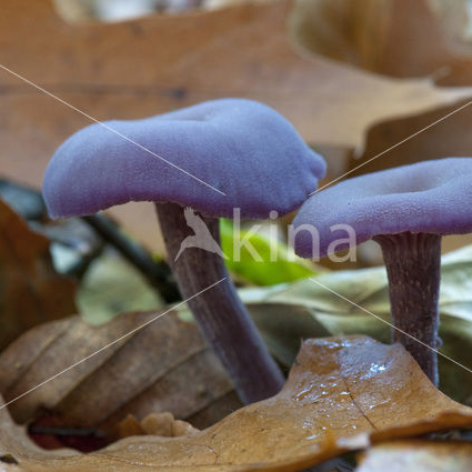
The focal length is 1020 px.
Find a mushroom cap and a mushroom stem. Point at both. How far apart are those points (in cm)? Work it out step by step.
Mushroom cap: pixel (194, 150), depth ≈ 13.5 cm
Mushroom stem: pixel (219, 309), depth ≈ 15.5 cm
Difference across the image ≈ 2.2 cm
Depth difference = 15.5 − 13.5 = 2.0 cm
Straight-line distance = √(difference across the image² + depth difference²) = √(2.2² + 2.0²) = 3.0 cm
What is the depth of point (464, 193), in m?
0.129
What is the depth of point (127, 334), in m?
0.161
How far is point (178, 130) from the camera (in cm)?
13.6
